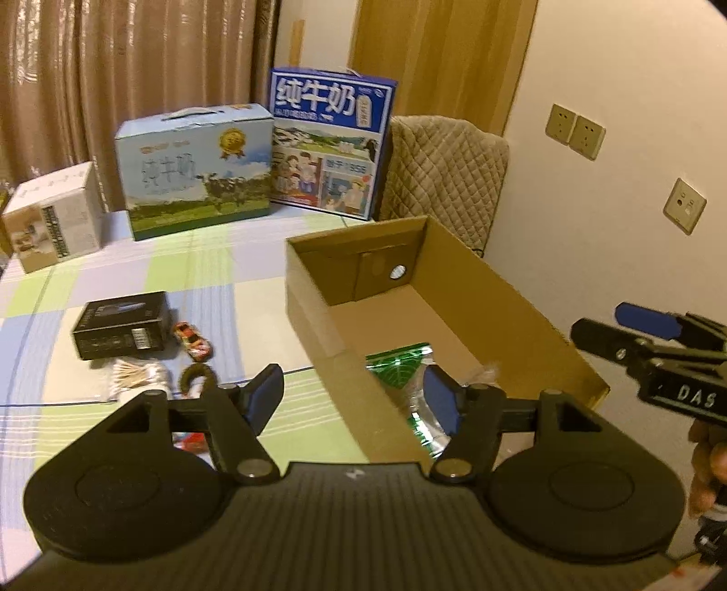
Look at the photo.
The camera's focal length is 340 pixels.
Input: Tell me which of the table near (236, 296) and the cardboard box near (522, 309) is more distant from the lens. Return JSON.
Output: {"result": "table"}
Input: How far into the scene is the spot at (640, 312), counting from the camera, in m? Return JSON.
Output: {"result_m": 0.174}
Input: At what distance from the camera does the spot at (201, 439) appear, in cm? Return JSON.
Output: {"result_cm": 28.9}
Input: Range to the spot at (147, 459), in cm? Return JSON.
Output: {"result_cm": 5.5}
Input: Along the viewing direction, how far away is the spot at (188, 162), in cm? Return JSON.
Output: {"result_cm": 49.1}
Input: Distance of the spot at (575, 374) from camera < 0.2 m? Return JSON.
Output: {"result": false}
